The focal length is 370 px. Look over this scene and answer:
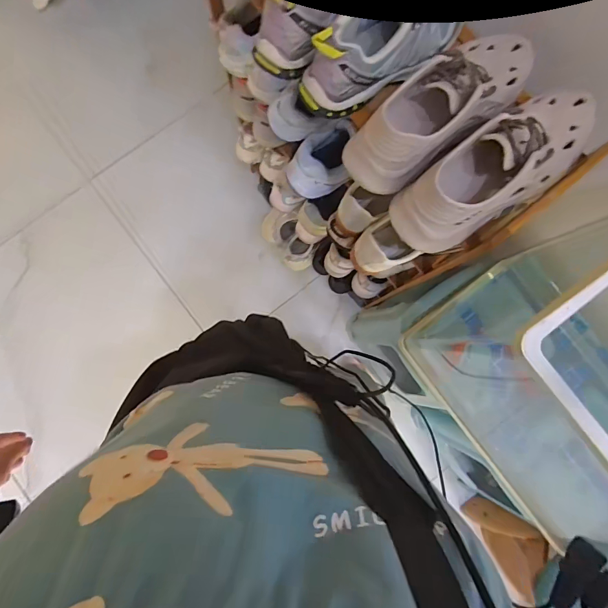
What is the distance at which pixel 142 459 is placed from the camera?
22.4 centimetres

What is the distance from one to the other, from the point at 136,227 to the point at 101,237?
141 mm

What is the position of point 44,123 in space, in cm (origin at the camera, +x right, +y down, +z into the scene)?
(-124.1, -86.6, 177.7)

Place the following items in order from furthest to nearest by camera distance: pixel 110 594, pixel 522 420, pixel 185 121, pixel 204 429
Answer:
pixel 185 121 > pixel 522 420 > pixel 204 429 > pixel 110 594

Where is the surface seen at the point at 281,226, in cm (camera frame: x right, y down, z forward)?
(-7.8, -26.4, 125.5)

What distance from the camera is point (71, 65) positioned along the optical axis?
63.75 inches

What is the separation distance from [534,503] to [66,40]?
2328mm

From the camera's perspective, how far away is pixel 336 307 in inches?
53.24

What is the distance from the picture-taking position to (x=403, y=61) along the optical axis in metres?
0.508

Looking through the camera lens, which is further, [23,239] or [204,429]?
[23,239]

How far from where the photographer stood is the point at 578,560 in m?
0.375

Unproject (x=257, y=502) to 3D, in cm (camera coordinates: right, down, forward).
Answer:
(-2.8, 12.1, 22.6)

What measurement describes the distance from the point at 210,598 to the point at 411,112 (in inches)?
23.19

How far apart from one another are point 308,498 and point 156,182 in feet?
4.999

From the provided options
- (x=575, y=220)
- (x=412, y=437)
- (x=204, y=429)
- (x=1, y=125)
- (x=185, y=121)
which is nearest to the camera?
(x=204, y=429)

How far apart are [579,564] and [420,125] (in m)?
0.561

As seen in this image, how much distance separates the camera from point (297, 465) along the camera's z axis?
0.884 feet

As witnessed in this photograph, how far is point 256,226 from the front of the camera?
4.643 ft

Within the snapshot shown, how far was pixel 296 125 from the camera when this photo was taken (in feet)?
2.146

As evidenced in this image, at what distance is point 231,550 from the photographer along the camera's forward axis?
19.5cm

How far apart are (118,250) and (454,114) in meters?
1.345

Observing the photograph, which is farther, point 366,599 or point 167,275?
point 167,275

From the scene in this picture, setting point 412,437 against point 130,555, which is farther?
point 412,437
